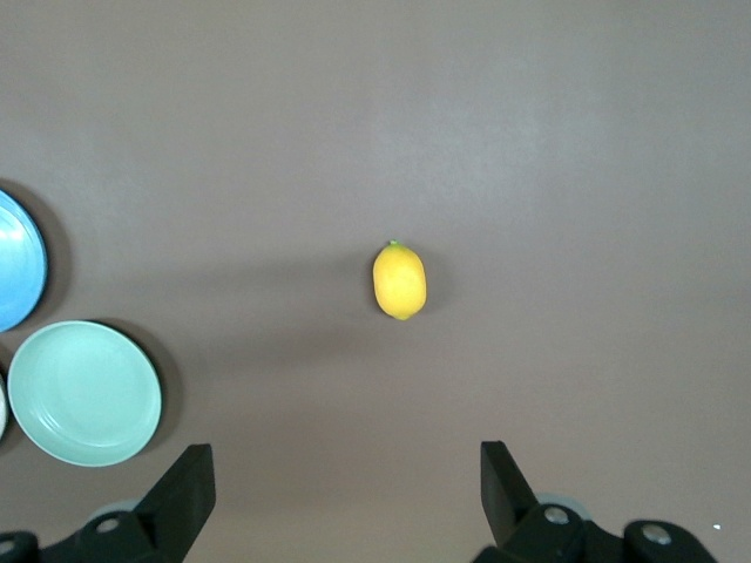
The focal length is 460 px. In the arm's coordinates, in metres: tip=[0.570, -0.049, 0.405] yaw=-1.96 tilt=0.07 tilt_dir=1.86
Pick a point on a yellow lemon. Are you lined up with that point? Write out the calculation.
Yellow lemon: pixel (400, 284)
Going straight down, the gripper lands at: (382, 286)
Error right in the picture ≈ 0.020 m
Error up in the picture ≈ 0.003 m
Picture right, in the arm's axes = (cos(yaw), sin(yaw)) = (cos(-1.96), sin(-1.96)) = (-0.379, -0.925)
Picture up, in the arm's axes = (-sin(yaw), cos(yaw)) = (0.925, -0.379)
Move = error right × picture right + error up × picture up = 0.020 × (-0.379, -0.925) + 0.003 × (0.925, -0.379) = (-0.005, -0.020) m
Target = tip + move = (0.570, -0.049) + (-0.005, -0.020) = (0.565, -0.069) m
Distance to move = √((-0.005)² + (-0.020)²) = 0.021 m
Lined up (within 0.02 m)? 0.021 ≥ 0.02, so no
